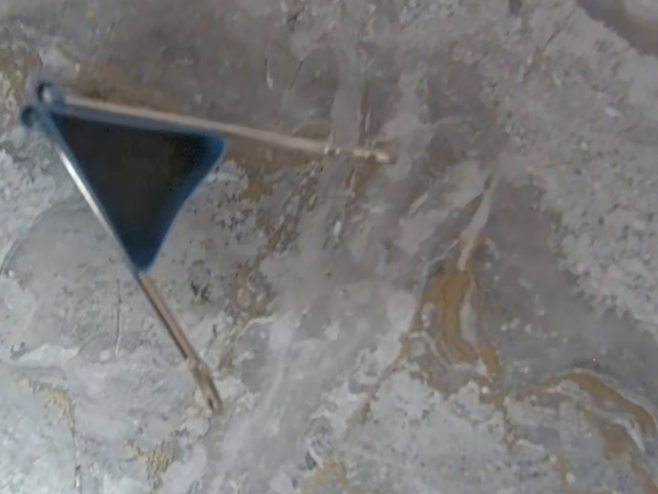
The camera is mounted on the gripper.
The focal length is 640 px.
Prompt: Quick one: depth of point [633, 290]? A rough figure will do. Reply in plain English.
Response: Looking through the camera, point [633, 290] is about 19 cm away.

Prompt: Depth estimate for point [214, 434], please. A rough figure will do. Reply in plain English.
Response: From the look of it, point [214, 434] is 16 cm from the camera.

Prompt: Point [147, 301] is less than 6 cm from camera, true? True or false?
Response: false

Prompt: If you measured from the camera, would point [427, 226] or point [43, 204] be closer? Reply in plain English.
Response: Between point [427, 226] and point [43, 204], the lens is nearest to point [43, 204].

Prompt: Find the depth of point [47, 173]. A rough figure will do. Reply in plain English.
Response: Point [47, 173] has a depth from the camera of 14 cm.

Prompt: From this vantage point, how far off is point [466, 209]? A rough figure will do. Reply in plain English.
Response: The scene depth at point [466, 209] is 17 cm.

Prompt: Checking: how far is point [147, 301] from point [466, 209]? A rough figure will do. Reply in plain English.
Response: Point [147, 301] and point [466, 209] sit about 8 cm from each other.

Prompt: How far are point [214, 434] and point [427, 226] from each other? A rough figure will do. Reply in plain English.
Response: A string stretched from point [214, 434] to point [427, 226] would measure 7 cm.

